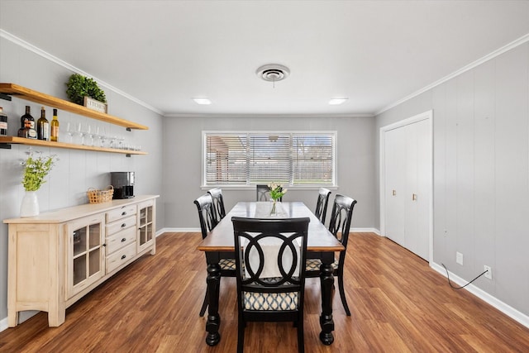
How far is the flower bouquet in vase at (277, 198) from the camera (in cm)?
288.4
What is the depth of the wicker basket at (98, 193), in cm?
307.8
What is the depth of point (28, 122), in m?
2.205
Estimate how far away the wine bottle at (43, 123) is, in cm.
234.2
